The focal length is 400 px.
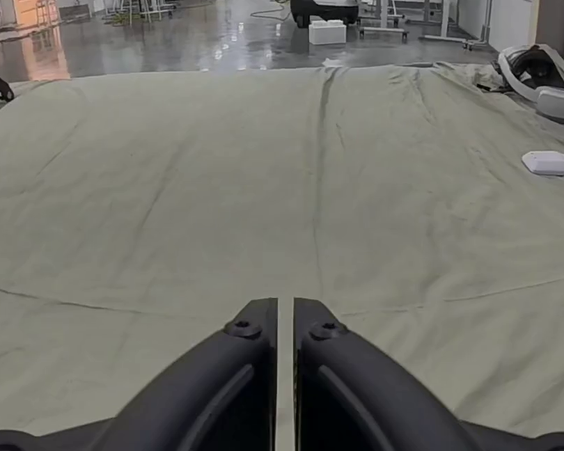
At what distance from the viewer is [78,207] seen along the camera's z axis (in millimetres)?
469

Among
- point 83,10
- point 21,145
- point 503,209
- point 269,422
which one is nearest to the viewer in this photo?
point 269,422

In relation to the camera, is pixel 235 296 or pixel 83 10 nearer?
pixel 235 296

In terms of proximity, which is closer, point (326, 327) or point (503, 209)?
point (326, 327)

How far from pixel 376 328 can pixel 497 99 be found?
63.3cm

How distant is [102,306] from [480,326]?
337 mm

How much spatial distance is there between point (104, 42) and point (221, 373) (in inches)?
192.66

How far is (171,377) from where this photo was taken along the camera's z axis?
0.074 m

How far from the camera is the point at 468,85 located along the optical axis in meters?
0.790

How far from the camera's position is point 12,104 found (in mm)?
817

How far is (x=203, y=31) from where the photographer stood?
12.992 ft

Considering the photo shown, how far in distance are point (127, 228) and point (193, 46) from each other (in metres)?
3.552

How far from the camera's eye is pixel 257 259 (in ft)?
1.313

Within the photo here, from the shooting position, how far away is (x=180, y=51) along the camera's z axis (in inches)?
132.21

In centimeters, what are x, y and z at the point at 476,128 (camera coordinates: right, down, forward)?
(33.9, -15.7, 62.0)

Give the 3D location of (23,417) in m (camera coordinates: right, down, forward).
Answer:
(-0.195, 0.159, 0.247)

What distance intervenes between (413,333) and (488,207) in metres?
0.222

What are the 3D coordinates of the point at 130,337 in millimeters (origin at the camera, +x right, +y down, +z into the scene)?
(-128, 100, 321)

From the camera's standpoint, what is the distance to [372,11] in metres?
3.980

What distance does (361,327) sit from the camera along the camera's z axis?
33.0 centimetres

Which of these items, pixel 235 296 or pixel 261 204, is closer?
pixel 235 296

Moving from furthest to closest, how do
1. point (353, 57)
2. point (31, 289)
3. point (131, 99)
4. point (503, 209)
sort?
point (353, 57), point (131, 99), point (503, 209), point (31, 289)

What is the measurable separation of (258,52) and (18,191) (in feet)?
9.809
